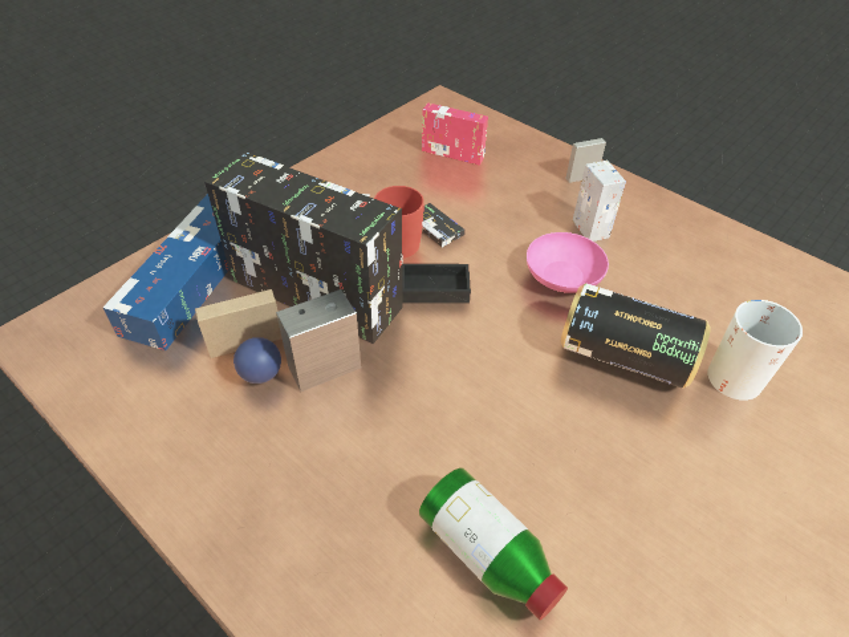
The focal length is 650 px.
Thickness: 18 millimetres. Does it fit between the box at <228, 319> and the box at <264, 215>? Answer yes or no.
Yes
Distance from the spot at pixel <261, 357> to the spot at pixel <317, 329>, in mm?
65 millimetres
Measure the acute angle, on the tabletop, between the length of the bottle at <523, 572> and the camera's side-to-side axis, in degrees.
48 degrees
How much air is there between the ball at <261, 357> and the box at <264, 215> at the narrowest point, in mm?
63 millimetres
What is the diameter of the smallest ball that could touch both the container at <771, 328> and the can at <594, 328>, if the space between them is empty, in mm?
15 millimetres
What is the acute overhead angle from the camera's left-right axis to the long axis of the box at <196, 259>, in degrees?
72 degrees
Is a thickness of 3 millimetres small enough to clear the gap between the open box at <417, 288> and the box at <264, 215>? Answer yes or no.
Yes
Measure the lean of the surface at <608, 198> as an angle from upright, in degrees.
0 degrees
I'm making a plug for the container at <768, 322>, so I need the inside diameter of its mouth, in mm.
52 millimetres
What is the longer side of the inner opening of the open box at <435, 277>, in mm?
65 millimetres
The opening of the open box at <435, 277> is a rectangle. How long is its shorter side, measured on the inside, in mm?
35 millimetres
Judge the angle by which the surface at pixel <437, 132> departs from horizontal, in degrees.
90 degrees
